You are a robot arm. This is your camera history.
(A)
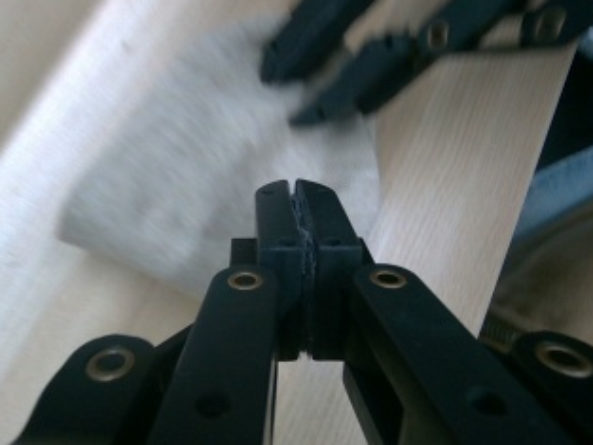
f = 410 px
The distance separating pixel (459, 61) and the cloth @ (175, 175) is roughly 12.6 centimetres.
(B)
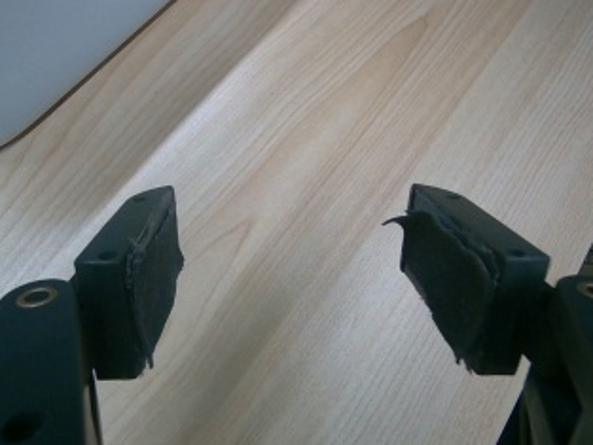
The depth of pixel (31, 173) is 15.5 centimetres.
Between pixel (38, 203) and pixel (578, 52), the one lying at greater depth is pixel (578, 52).
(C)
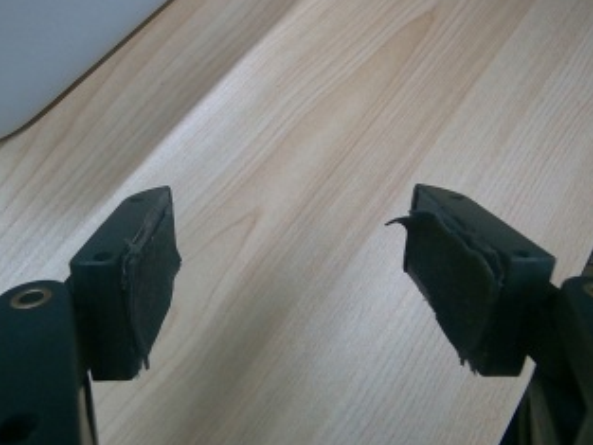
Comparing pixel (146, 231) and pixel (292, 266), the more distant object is pixel (292, 266).
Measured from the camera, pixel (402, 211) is 17.8 centimetres away.
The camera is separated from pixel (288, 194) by 17.1 centimetres.
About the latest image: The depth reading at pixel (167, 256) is 9.6 centimetres.
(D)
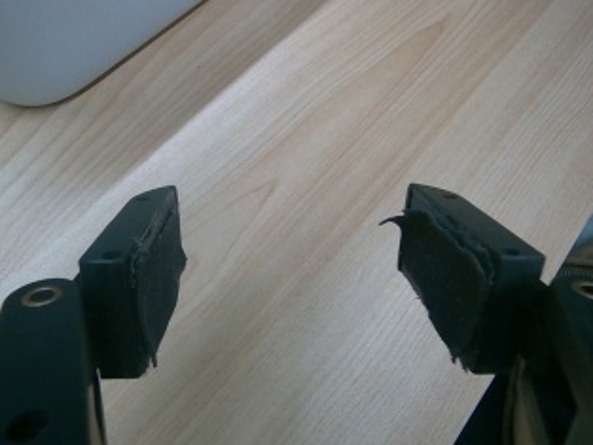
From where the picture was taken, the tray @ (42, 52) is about 15.0 centimetres away.
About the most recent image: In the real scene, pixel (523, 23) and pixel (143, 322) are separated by 27.3 centimetres, point to point.
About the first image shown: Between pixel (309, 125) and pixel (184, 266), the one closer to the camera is pixel (184, 266).
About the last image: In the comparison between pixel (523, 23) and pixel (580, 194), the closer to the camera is pixel (580, 194).
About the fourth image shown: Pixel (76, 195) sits 16.8 centimetres from the camera.
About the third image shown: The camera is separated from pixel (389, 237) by 17.4 centimetres.
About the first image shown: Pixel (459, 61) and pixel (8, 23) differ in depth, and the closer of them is pixel (8, 23).
